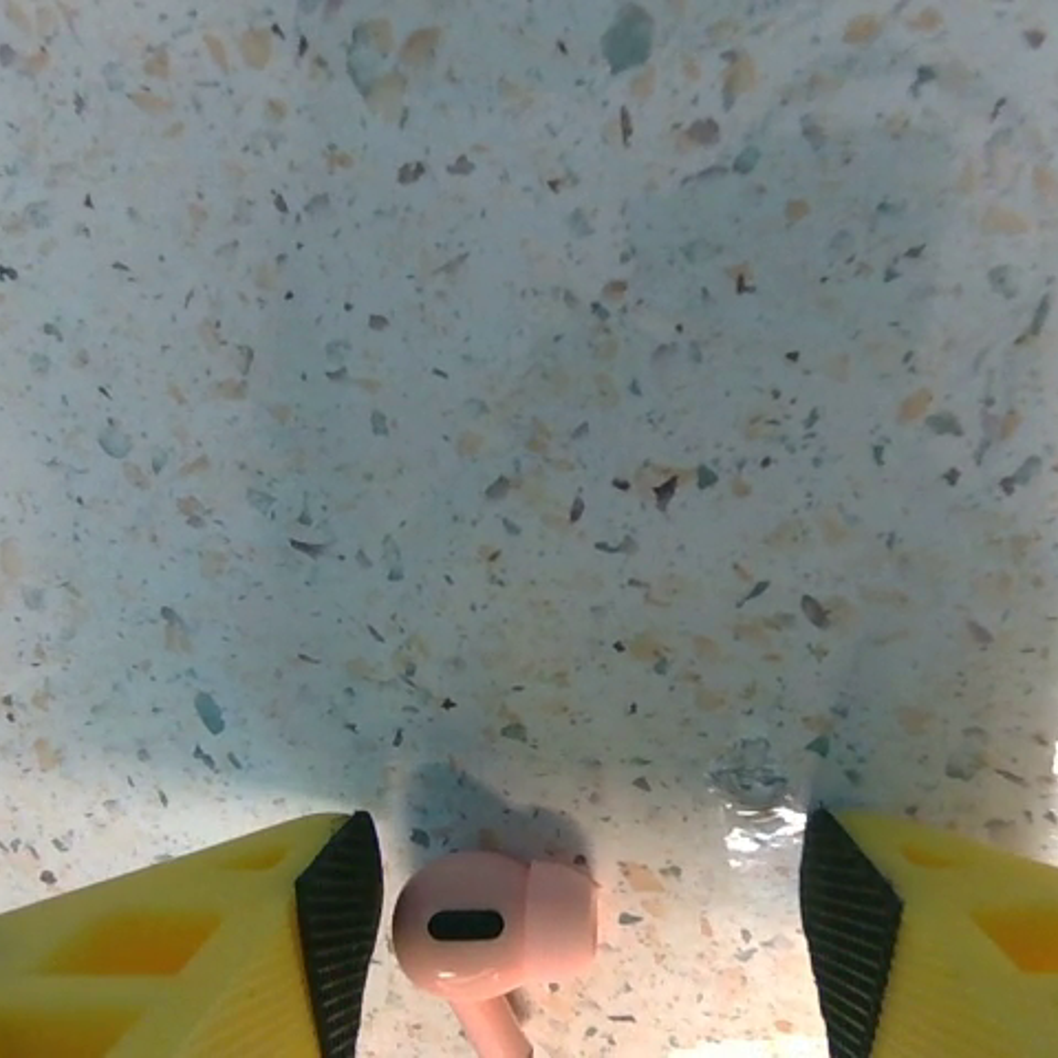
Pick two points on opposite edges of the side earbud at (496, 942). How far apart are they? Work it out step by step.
True size ~ 1.9 cm
Opposite edges: (409, 884), (554, 980)
Size in the image = sqrt((554 - 409)**2 + (980 - 884)**2) = 174 px
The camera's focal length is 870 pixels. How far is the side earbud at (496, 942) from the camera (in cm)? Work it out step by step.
Depth = focal length * true size / size in the image = 870 * 1.9 / 174 = 9.5 cm
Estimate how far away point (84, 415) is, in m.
0.095
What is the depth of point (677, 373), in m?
0.081
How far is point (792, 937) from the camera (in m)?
0.097
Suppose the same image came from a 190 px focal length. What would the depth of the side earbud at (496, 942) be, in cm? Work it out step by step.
Depth = focal length * true size / size in the image = 190 * 1.9 / 174 = 2.1 cm
